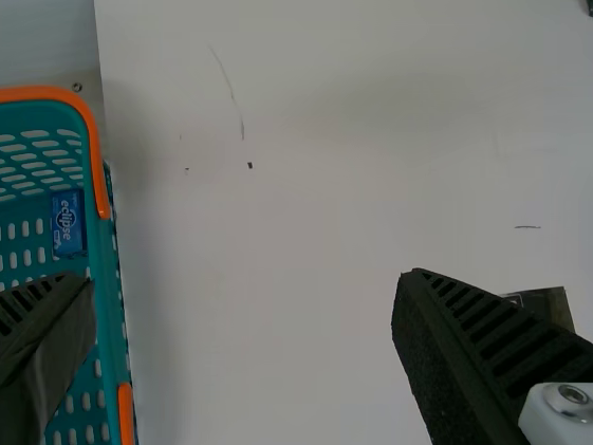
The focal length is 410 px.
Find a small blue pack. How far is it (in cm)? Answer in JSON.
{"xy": [68, 222], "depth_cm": 48.9}
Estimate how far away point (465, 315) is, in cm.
9.2
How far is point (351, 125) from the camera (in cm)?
38.5
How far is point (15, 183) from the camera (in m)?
0.465
